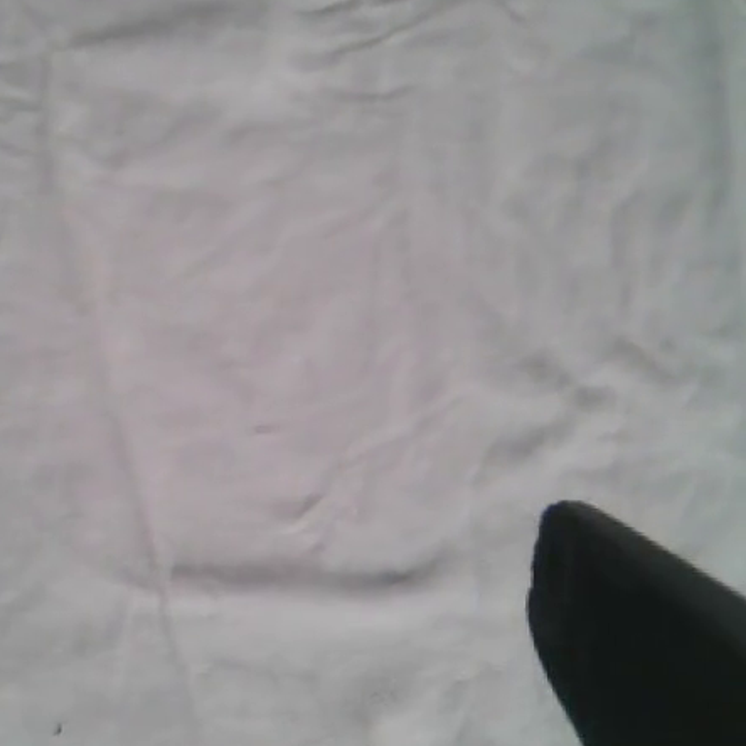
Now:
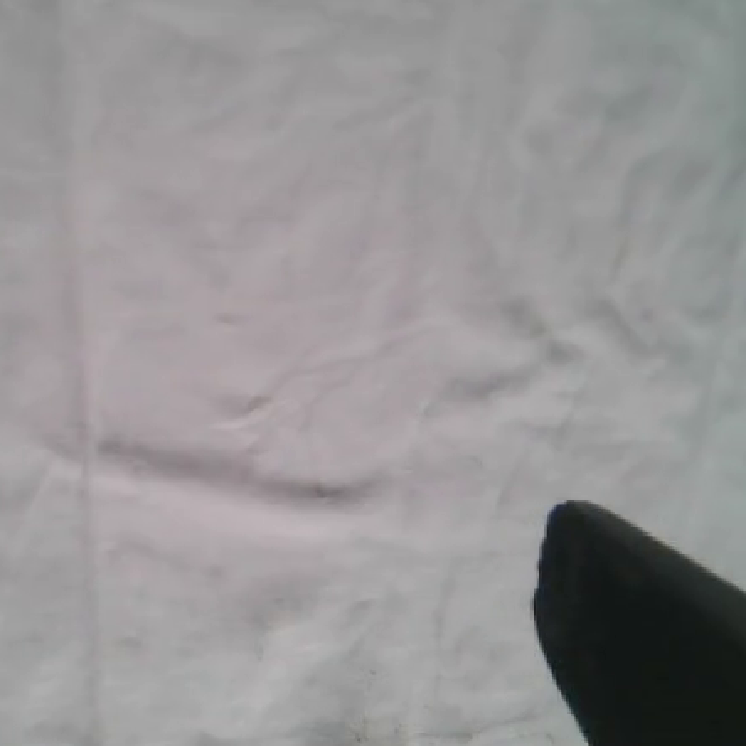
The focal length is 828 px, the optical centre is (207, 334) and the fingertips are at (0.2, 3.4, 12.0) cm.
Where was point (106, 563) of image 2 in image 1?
[202, 685]
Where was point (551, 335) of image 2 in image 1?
[577, 383]
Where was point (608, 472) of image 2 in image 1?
[672, 504]
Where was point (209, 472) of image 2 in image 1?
[280, 578]
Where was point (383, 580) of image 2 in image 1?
[474, 655]
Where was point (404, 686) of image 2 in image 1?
out of view
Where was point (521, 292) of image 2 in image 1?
[536, 348]
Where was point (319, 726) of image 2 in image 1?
out of view
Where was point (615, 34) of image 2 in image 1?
[566, 99]
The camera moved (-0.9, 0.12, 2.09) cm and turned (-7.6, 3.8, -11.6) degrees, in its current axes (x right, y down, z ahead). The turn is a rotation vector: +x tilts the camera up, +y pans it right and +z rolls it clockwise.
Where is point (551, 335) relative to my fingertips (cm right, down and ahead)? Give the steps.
In image 1: (577, 383)
Lens distortion: small
Corrected for the turn = (577, 383) rotated by (7.6, -3.8, 11.6) degrees = (506, 340)
Shift in x = 506 - 551 = -45 px
Pixels from centre = 506 - 207 = 299 px
Depth = (focal length × move right - pixels from centre × move ahead) / shift = (828 × (-0.9) - 299 × 2.09) / (-45) = (-745.2 - 624.91) / (-45) = -1370.11 / (-45) = 30.4 cm
Right of the camera = (x - centre x) × depth / focal length = (551 - 207) × 30.4 / 828 = 12.6 cm
Down from the camera = (y - centre y) × depth / focal length = (335 - 334) × 30.4 / 828 = 0.0 cm
Offset = (right, down, depth) - fingertips = (12.6, 0.0, 30.4) - (0.2, 3.4, 12.0) = (12.4, -3.4, 18.4) cm
Between the fingers? no
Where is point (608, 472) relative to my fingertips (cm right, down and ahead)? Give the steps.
In image 1: (672, 504)
Lens distortion: small
Corrected for the turn = (672, 504) rotated by (7.6, -3.8, 11.6) degrees = (562, 468)
Shift in x = 562 - 608 = -46 px
Pixels from centre = 562 - 207 = 355 px
Depth = (focal length × move right - pixels from centre × move ahead) / shift = (828 × (-0.9) - 355 × 2.09) / (-46) = (-745.2 - 741.95) / (-46) = -1487.15 / (-46) = 32.3 cm
Right of the camera ≈ 15.5 cm
Down from the camera ≈ 5.4 cm
Offset = (right, down, depth) - fingertips = (15.5, 5.4, 32.3) - (0.2, 3.4, 12.0) = (15.3, 2.0, 20.3) cm
Between the fingers? no
